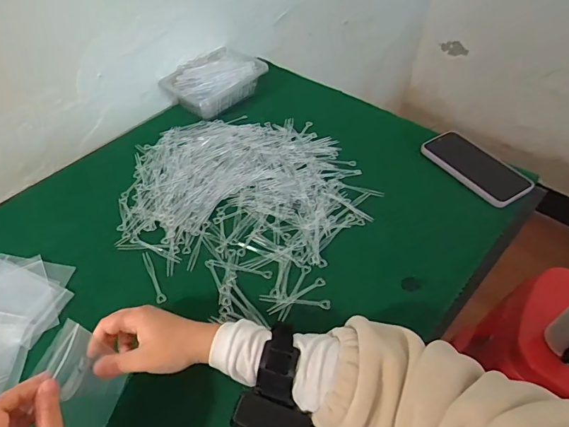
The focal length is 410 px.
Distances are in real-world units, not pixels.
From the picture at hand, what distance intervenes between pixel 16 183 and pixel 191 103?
1.047ft

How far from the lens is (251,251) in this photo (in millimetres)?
558

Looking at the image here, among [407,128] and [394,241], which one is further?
[407,128]

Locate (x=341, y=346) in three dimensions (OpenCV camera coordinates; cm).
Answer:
(5.4, 12.8, 39.8)

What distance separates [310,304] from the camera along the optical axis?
50.4 cm

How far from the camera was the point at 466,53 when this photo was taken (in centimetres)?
143.6

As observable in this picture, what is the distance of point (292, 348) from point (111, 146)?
50.9 cm

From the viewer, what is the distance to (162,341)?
0.397m

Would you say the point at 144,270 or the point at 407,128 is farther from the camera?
the point at 407,128

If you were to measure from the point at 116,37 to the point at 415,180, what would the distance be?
53.4cm

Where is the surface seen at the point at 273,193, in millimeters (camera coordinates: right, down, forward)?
(-18, -30, 619)

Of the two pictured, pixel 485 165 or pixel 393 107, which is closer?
pixel 485 165

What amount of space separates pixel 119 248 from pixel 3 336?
0.568 ft

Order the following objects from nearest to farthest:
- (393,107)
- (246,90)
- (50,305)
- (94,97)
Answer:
(50,305)
(94,97)
(246,90)
(393,107)

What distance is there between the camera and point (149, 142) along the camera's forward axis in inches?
27.86

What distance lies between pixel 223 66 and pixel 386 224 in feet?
1.418

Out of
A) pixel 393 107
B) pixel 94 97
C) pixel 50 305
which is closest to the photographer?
pixel 50 305

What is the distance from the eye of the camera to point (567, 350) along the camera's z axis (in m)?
0.735

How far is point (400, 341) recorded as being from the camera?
0.399 meters

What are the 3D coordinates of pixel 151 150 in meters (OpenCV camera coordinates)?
(-0.231, -0.109, 0.692)

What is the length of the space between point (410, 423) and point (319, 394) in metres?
0.083

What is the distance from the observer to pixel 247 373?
39.7 centimetres

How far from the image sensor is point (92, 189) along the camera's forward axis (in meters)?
0.639
